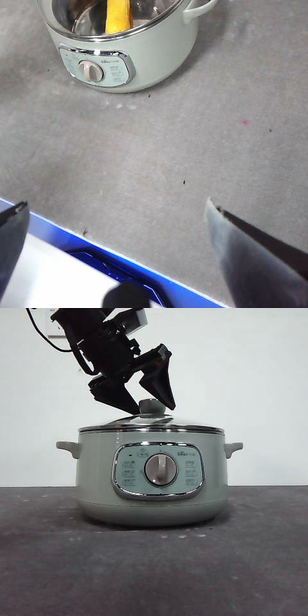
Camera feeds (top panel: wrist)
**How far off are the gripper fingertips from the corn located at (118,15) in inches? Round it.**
17 inches

